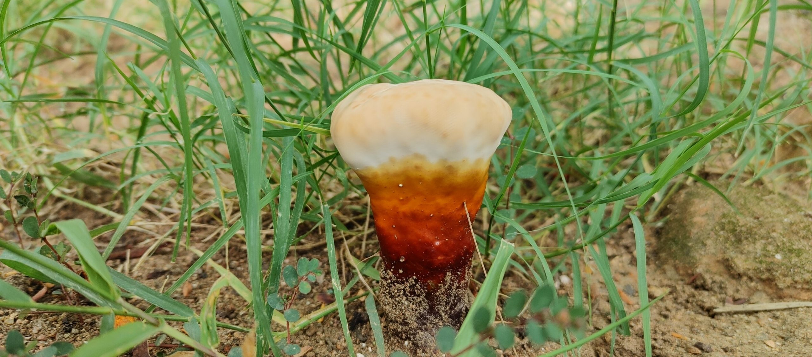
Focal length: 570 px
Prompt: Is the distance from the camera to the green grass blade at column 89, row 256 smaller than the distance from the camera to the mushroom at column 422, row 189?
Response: yes

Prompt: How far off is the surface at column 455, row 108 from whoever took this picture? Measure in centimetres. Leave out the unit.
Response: 19.1

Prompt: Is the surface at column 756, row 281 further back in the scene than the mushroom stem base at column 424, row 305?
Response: yes

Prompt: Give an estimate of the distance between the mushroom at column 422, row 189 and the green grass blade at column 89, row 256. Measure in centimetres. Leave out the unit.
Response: 11.0

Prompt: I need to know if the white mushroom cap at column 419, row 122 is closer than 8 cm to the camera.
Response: no

